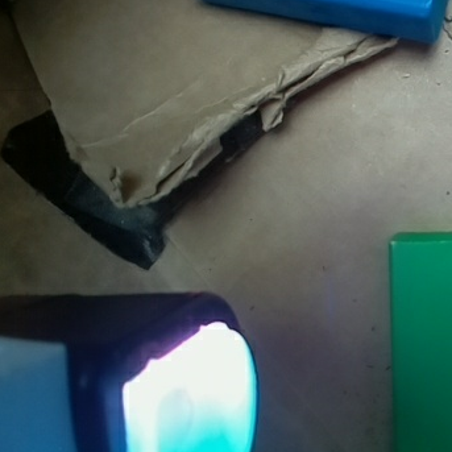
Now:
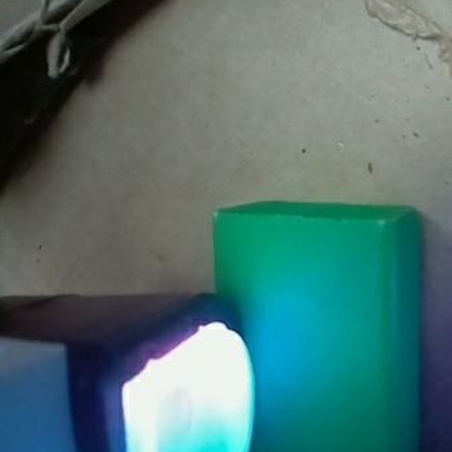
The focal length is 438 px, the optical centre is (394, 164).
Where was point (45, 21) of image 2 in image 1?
[277, 92]
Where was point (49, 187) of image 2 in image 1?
[230, 211]
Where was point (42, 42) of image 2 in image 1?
[263, 105]
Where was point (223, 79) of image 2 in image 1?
[391, 139]
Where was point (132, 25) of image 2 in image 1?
[317, 92]
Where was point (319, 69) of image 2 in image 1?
out of view
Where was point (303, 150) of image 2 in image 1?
[450, 193]
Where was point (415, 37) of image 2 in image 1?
out of view
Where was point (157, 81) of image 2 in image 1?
[336, 135]
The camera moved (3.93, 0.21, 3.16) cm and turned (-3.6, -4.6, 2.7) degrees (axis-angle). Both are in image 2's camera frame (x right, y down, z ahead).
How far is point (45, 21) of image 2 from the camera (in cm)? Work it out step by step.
In image 1: (277, 92)
Lens distortion: too large to triangulate
Depth by eye ≈ 6.9 cm
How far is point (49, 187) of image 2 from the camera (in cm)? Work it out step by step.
In image 1: (230, 211)
Lens distortion: too large to triangulate
Depth by eye ≈ 8.8 cm
